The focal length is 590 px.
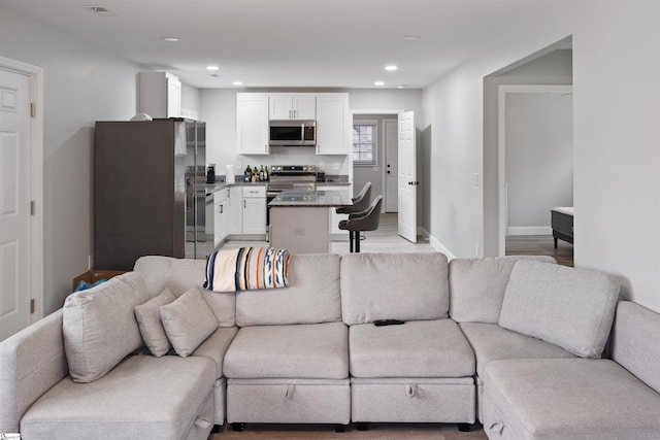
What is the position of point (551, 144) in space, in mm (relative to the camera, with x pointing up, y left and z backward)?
(1206, -3545, -9383)

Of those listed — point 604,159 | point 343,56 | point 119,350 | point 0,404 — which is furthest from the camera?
point 343,56

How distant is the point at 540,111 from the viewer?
9.32 meters

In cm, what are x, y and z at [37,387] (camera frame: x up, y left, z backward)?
(-65, 114, -228)

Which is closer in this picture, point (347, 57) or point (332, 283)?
point (332, 283)

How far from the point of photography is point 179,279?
3283 mm

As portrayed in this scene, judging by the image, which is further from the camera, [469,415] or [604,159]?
[604,159]

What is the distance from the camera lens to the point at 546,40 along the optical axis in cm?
412

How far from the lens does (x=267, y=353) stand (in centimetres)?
280

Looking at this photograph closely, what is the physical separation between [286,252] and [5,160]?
2.37 m

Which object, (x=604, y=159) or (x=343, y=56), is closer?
(x=604, y=159)

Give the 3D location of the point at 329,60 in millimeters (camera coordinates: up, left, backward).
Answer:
(1782, 6, -6527)

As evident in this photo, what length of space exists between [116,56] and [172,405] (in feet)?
16.2

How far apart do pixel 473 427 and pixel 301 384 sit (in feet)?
2.88

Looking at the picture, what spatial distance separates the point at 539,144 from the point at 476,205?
396cm

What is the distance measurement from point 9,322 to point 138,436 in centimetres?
275

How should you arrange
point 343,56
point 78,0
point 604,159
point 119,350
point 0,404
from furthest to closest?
point 343,56 > point 78,0 > point 604,159 > point 119,350 > point 0,404

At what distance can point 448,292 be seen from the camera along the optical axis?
10.9 feet

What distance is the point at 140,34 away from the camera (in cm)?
514

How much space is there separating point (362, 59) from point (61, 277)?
3788 mm

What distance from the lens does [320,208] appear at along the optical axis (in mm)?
5840

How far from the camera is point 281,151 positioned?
9.64m

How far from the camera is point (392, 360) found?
2777mm
